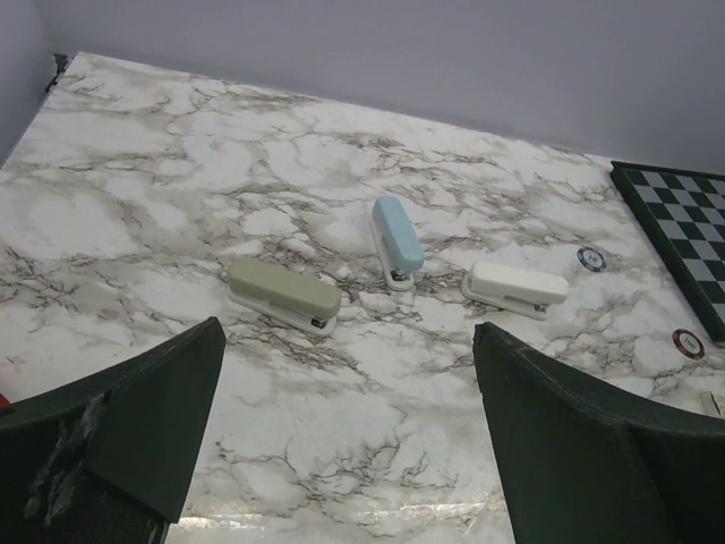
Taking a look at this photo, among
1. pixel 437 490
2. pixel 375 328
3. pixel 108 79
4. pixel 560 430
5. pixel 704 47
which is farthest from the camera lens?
pixel 704 47

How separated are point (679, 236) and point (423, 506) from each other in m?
0.538

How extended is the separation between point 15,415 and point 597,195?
2.414ft

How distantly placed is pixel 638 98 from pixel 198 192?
64.9 cm

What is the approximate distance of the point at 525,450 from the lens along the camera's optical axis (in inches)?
4.06

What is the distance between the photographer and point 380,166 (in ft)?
1.907

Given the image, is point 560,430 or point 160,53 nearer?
point 560,430

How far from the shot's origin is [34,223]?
0.411m

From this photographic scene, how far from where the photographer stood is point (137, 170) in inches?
18.81

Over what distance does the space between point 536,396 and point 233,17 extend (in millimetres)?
613

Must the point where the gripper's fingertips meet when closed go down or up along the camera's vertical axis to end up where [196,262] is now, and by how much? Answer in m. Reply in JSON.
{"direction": "up", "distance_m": 0.033}

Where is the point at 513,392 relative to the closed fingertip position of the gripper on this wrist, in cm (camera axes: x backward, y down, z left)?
(3.9, 1.0, -4.3)

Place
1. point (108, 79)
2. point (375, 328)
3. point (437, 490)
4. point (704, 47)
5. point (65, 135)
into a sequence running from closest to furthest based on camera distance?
point (437, 490)
point (375, 328)
point (65, 135)
point (108, 79)
point (704, 47)

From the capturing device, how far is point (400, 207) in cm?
48.5

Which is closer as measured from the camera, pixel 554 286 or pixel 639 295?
pixel 554 286

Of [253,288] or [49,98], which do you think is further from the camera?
[49,98]

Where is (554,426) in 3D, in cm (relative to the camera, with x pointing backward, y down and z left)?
(-8.7, 2.9, -3.7)

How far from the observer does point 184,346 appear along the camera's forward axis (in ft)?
0.389

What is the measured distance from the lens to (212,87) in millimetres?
592

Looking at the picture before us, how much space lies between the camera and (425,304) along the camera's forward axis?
0.468m

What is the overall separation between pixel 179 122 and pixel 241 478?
0.418 m

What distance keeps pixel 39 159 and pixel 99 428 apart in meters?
0.497

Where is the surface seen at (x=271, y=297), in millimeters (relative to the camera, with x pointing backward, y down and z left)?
(-395, 18, 84)

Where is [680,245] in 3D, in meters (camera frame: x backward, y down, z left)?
(-0.610, -0.045, -0.437)

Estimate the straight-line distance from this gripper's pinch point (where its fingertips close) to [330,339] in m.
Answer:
0.273

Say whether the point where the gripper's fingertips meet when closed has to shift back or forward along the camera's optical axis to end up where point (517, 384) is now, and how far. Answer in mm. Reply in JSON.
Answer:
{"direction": "back", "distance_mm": 42}

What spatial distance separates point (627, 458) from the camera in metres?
0.063
